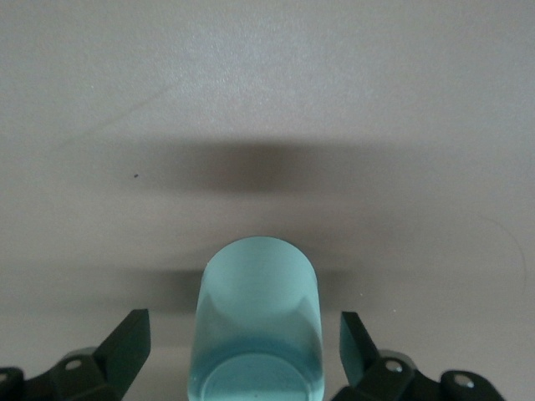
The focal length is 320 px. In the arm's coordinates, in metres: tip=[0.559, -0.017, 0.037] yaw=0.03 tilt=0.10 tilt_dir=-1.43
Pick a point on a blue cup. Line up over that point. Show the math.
Blue cup: pixel (257, 352)
Going straight down, the gripper lands at: (248, 319)
Error right in the picture ≈ 0.005 m
Error up in the picture ≈ 0.015 m, ignoring height (the point only appears below the landing spot because of the viewpoint)
Picture right, in the arm's axes = (cos(yaw), sin(yaw)) = (cos(0.03), sin(0.03)) = (1.000, 0.030)
Picture up, in the arm's axes = (-sin(yaw), cos(yaw)) = (-0.030, 1.000)
Move = error right × picture right + error up × picture up = 0.005 × (1.000, 0.030) + 0.015 × (-0.030, 1.000) = (0.005, 0.015) m
New position = tip + move = (0.559, -0.017) + (0.005, 0.015) = (0.564, -0.002) m
Length of the move = √(0.005² + 0.015²) = 0.016 m
Already lined up (within 0.02 m)? 0.016 < 0.02, so yes
